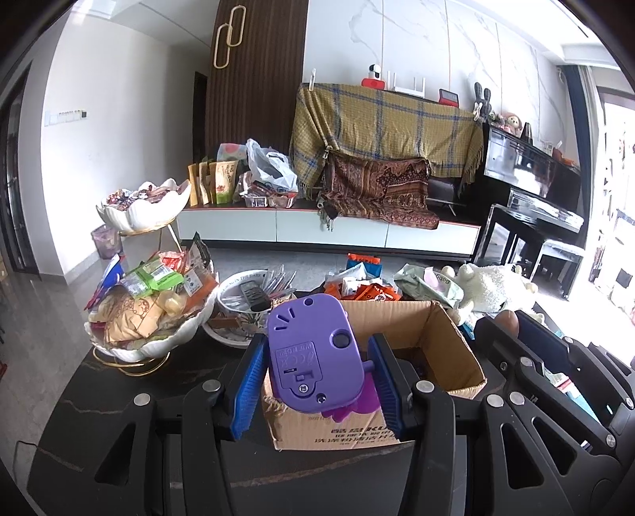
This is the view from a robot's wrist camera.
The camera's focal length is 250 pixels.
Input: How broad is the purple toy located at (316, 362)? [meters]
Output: about 0.038 m
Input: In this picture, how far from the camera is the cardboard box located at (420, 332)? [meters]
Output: about 0.337 m
